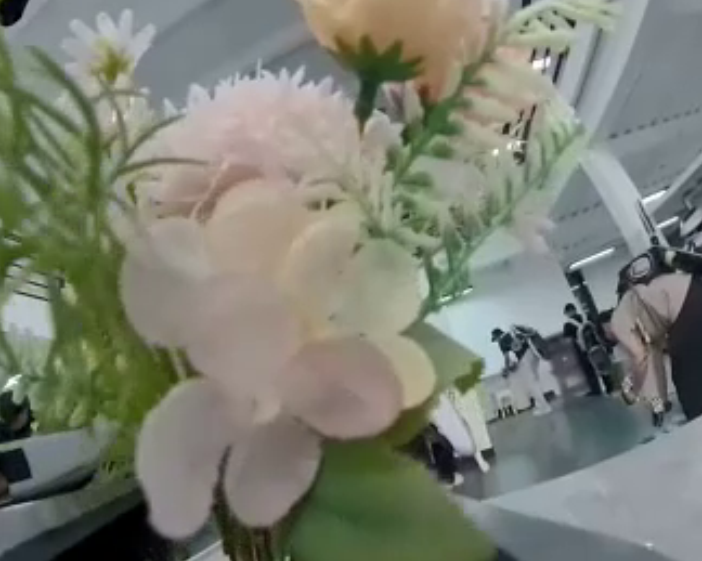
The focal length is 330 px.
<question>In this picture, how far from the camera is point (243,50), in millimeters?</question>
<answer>About 3992 millimeters</answer>
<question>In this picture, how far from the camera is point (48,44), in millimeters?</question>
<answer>About 2379 millimeters</answer>
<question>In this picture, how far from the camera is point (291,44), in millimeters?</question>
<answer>About 4209 millimeters</answer>
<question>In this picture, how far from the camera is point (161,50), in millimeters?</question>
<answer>About 3360 millimeters</answer>
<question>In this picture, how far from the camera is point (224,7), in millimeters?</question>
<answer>About 3312 millimeters</answer>
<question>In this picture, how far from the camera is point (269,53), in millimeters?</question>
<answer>About 4194 millimeters</answer>
